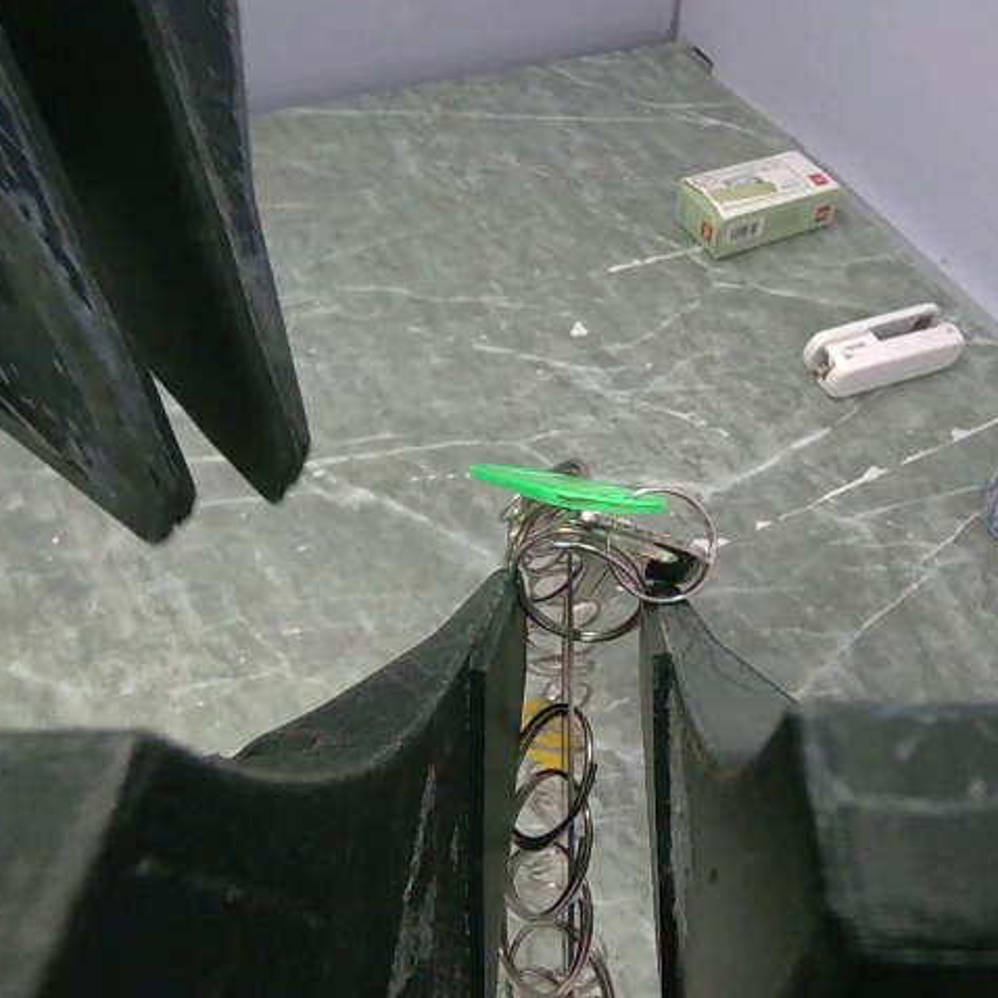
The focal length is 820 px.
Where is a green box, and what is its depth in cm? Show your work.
Location: (761, 201)
Opposite edges: (679, 223), (835, 184)
Span in the image = √((835 − 679)² + (223 − 184)²) = 161 px
Physical span ≈ 12.0 cm
Depth = focal length × physical span ÷ span in the image = 820 × 12.0 ÷ 161 = 61.1 cm
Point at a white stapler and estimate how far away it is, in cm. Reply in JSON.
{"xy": [886, 345], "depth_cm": 51.9}
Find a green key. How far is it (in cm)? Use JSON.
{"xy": [564, 491], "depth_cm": 13.1}
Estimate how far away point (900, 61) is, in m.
0.606
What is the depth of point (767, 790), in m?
0.042
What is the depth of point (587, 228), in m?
0.603
